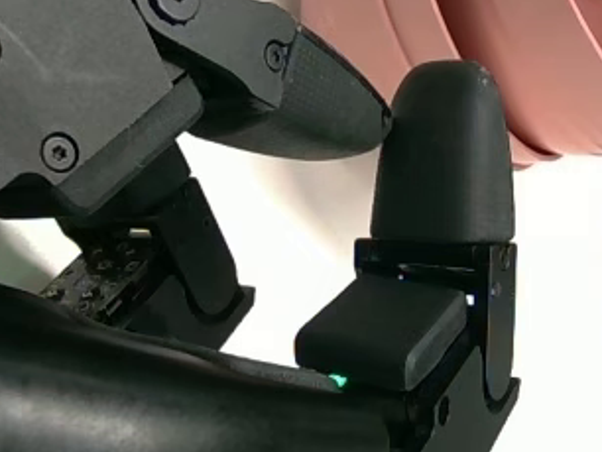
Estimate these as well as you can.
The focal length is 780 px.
The spot at pixel (266, 221) is at a depth of 26.8 cm.
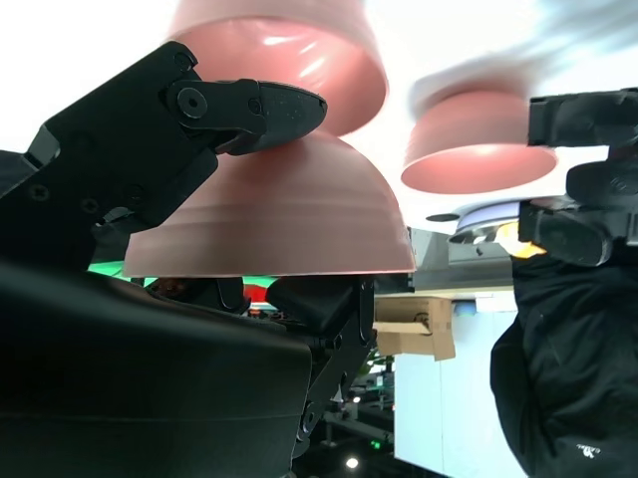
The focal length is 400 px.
The spot at pixel (437, 267) is at a depth of 190.8 cm.
